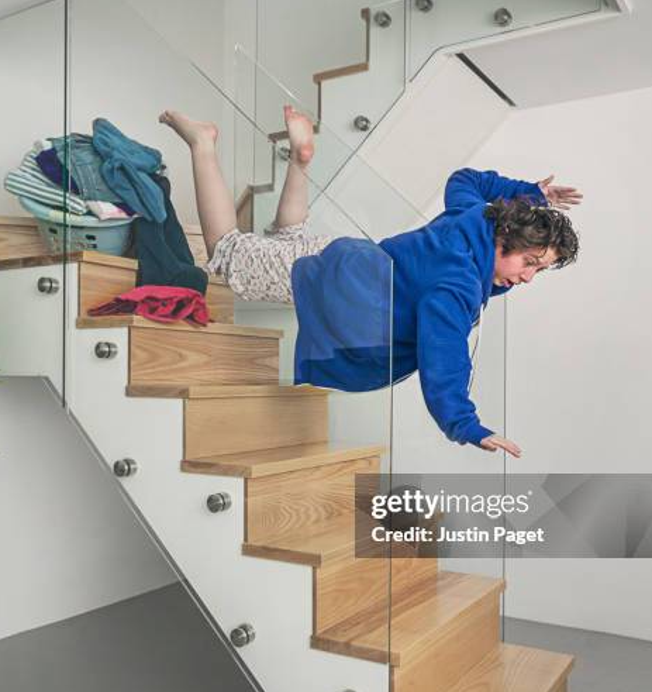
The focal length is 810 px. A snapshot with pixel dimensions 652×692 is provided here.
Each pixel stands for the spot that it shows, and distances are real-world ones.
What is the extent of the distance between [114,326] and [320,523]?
0.78 meters

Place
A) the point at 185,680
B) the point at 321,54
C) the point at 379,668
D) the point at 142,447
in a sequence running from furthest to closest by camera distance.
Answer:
the point at 321,54
the point at 185,680
the point at 142,447
the point at 379,668

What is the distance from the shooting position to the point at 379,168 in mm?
3174

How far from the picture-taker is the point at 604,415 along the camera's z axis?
3.33 m

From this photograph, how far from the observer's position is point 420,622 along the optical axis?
2078mm

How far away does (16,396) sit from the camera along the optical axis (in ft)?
9.76

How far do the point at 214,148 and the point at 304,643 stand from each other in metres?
1.37

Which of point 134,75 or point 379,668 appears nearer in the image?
point 379,668

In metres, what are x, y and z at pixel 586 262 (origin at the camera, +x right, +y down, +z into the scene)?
(1.07, -0.34, 3.39)

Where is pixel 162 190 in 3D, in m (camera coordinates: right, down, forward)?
(-0.50, -0.47, 2.49)

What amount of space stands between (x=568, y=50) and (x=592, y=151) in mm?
534

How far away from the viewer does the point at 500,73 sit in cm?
320

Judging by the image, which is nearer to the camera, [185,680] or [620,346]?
[185,680]

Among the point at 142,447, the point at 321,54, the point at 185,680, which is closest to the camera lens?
the point at 142,447

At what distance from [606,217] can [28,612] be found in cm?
276

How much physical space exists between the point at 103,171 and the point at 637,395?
2.20 m

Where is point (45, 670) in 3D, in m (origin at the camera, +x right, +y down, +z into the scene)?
(-0.94, 1.08, 2.66)

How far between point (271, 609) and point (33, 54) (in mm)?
1769

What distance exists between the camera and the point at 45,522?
122 inches

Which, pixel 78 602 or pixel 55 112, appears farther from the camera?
pixel 78 602

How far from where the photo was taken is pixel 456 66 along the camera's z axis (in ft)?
10.2

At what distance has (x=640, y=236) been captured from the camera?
10.8 ft

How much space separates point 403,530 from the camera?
2.16 metres
